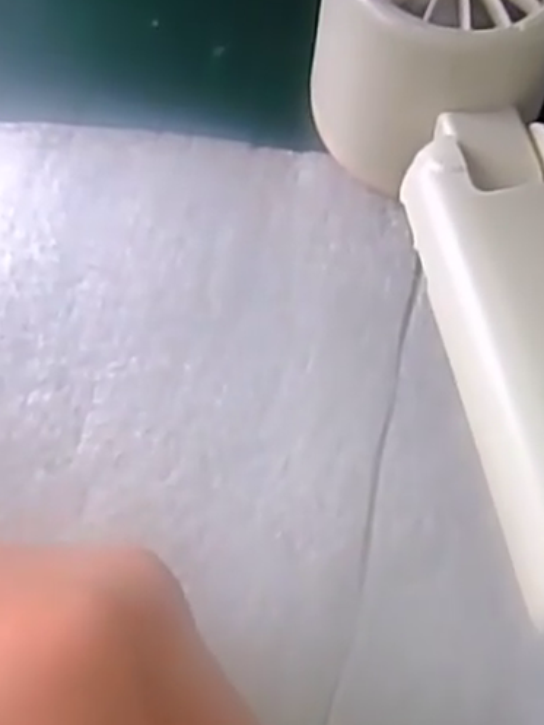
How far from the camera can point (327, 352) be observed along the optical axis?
0.24m

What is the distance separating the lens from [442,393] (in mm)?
234

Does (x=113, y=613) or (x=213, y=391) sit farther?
(x=213, y=391)

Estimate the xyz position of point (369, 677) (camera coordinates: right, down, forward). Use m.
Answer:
(0.022, 0.069, 0.220)

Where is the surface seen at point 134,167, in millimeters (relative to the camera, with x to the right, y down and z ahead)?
(-33, -48, 258)

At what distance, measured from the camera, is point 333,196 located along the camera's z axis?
0.25 m

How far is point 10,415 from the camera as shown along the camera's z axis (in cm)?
24.5

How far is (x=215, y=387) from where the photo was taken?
24.0 cm

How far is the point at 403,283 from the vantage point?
243mm

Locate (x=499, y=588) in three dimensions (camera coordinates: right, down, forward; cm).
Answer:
(5.1, 5.0, 22.2)

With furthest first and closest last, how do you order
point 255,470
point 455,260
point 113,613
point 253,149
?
point 253,149 > point 255,470 > point 455,260 > point 113,613

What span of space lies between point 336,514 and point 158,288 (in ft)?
0.23

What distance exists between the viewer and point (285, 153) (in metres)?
0.26

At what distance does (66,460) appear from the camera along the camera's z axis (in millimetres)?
241

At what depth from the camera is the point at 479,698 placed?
217 mm

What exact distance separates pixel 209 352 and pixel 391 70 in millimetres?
76

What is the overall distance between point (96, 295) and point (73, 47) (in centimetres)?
7.7

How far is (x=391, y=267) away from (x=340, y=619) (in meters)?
0.08

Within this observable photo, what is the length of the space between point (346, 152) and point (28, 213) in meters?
0.08

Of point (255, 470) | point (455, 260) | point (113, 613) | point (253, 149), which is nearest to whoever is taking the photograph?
point (113, 613)

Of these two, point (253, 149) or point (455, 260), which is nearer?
point (455, 260)

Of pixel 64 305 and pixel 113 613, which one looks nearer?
pixel 113 613

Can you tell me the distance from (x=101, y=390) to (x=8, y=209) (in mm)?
54
